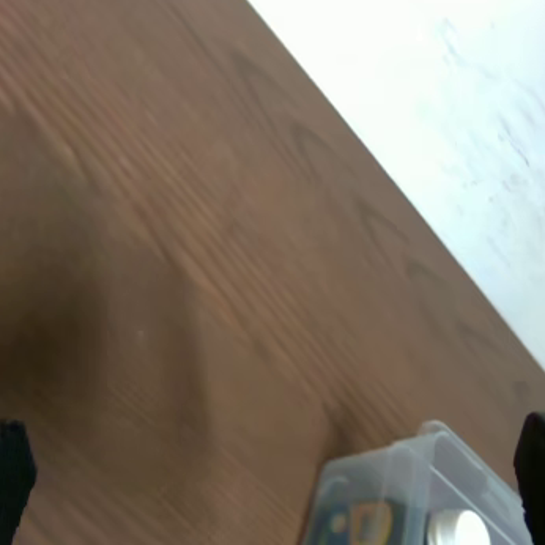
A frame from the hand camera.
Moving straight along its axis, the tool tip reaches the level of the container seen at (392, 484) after 15.1 centimeters.
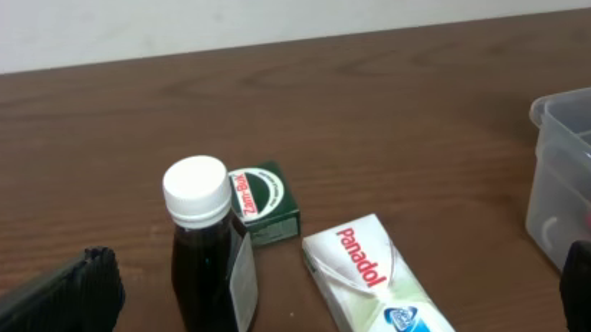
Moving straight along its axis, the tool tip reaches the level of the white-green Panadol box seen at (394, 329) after 8.7 centimeters.
